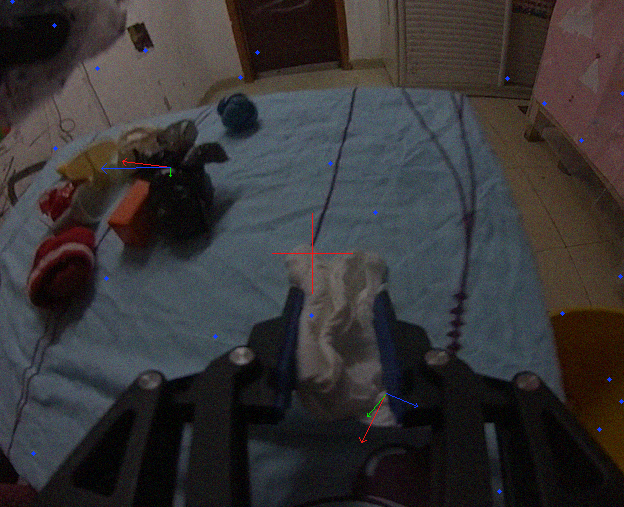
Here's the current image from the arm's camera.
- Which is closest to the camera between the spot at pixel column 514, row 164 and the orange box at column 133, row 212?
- the orange box at column 133, row 212
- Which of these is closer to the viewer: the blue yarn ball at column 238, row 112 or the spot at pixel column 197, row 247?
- the spot at pixel column 197, row 247
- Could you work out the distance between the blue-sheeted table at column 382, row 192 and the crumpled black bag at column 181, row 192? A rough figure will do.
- ~0.12 m
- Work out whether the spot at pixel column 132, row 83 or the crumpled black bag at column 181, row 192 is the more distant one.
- the spot at pixel column 132, row 83
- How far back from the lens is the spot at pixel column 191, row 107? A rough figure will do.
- ~1.95 m
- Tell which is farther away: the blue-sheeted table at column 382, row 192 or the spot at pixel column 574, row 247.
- the spot at pixel column 574, row 247
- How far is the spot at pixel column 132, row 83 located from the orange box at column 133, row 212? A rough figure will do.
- ~1.66 m
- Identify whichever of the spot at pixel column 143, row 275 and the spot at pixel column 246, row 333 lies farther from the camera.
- the spot at pixel column 143, row 275
